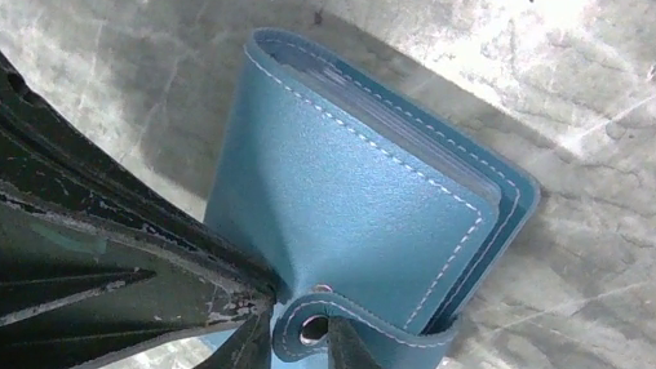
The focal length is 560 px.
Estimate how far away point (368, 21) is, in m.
0.131
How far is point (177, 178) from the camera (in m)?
0.193
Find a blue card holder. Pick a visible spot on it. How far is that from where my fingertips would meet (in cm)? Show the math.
Where the fingertips would meet: pixel (297, 327), depth: about 14.9 cm
Blue card holder: pixel (363, 198), depth: about 12.9 cm
Forward = object depth - fingertip depth = 12.9 - 14.9 = -2.0 cm
Right of the fingertips: about 1.6 cm
Down from the fingertips: about -3.2 cm
Distance = sqrt(forward^2 + right^2 + down^2) = sqrt((-2.0)^2 + 1.6^2 + (-3.2)^2) = 4.1 cm
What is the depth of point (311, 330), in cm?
15.1
